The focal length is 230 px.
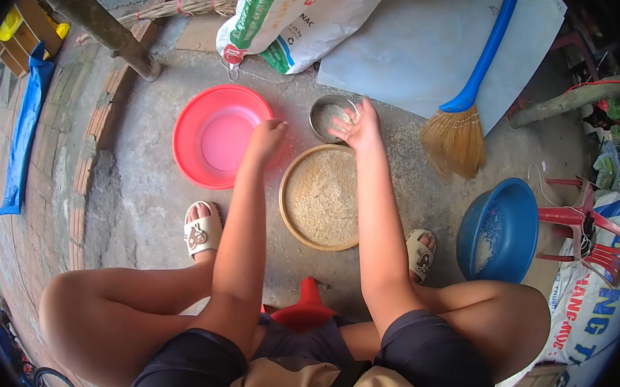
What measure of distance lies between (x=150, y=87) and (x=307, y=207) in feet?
2.131

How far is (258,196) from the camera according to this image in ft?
1.151

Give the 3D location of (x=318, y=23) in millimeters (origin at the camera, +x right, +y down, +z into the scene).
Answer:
(21, -395, 416)

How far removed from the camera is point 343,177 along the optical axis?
58.3 cm

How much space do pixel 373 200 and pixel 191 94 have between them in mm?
584

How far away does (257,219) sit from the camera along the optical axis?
1.120 ft

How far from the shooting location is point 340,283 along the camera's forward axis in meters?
0.589

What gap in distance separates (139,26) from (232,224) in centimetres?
83.8

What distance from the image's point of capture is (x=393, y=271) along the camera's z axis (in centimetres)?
31.1

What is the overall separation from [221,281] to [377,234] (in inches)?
9.67

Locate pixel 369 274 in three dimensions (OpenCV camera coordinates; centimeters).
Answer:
(9.4, 12.9, 33.3)

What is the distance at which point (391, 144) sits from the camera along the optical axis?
0.597m

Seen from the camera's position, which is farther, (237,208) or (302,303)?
(302,303)

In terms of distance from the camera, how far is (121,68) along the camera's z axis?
47.6 cm

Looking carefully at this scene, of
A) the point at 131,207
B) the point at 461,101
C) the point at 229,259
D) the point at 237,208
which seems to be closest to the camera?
the point at 229,259

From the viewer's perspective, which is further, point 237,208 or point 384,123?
point 384,123

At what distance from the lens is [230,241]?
0.313 meters

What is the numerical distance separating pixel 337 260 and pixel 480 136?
560mm

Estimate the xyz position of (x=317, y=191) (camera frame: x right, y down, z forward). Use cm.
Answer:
(1.9, -0.6, 57.7)

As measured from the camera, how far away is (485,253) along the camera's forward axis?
61.8 centimetres

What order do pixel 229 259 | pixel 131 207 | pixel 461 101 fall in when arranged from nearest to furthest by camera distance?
pixel 229 259 < pixel 461 101 < pixel 131 207

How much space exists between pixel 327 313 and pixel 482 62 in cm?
69.0
